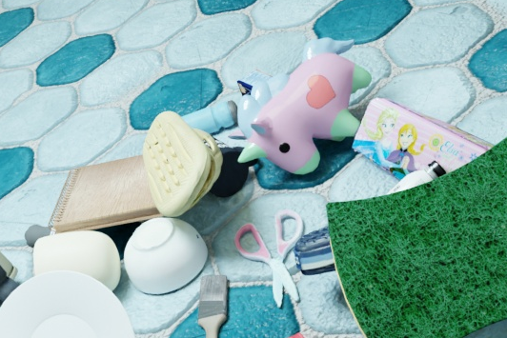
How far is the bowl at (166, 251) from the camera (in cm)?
117.7
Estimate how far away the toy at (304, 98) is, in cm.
122.5
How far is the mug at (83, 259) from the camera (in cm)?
118.7
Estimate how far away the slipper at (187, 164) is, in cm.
119.4
